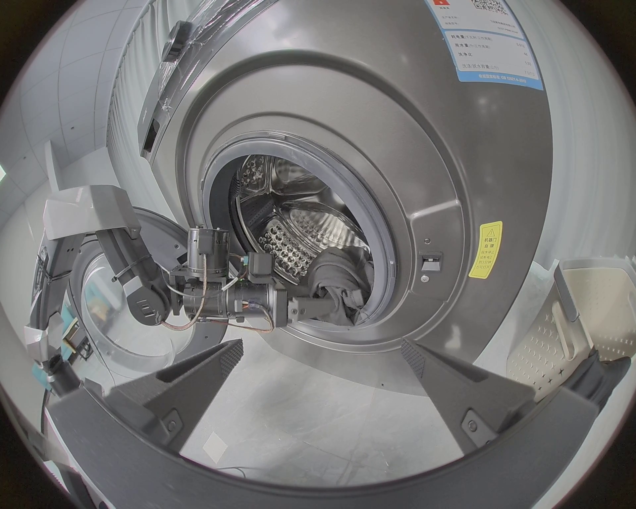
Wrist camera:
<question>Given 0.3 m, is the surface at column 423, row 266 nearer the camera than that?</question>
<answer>yes</answer>
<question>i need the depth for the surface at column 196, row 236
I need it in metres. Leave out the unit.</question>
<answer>0.17</answer>
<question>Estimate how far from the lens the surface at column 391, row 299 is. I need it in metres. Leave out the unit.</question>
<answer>0.19</answer>
